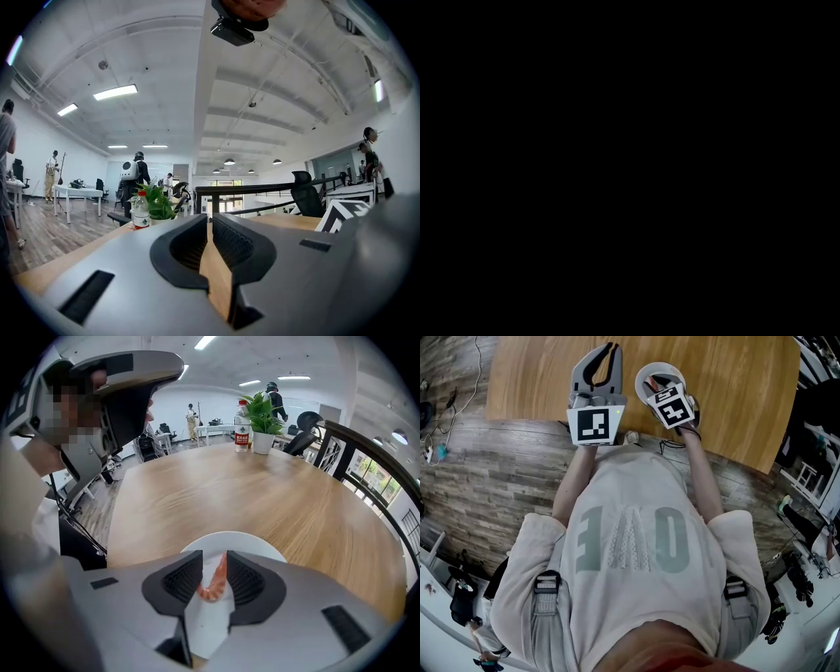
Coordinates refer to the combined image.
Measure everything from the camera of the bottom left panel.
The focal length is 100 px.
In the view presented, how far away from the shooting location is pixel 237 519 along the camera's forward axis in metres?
0.170

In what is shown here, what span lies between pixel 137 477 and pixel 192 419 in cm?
474.5

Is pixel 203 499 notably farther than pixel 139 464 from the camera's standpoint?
No

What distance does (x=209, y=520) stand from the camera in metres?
0.172

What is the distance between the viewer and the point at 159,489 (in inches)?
9.61

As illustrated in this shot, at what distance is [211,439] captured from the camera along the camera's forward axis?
433.0 centimetres

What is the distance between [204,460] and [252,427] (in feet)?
0.887

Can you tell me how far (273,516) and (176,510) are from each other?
0.612ft

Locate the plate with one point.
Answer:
(259, 547)

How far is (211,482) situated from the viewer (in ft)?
0.837

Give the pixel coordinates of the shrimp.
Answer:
[213,588]

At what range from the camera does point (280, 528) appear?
0.150 m

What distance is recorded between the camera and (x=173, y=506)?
0.198 m

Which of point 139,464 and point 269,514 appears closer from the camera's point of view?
point 269,514

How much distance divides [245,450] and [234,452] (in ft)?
0.191

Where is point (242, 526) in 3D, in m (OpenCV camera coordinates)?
(0.050, 0.039, 0.158)

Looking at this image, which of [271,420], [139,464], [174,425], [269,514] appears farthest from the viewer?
[174,425]

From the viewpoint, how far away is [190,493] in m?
0.226

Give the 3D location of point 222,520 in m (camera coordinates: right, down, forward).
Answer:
(0.017, 0.030, 0.170)
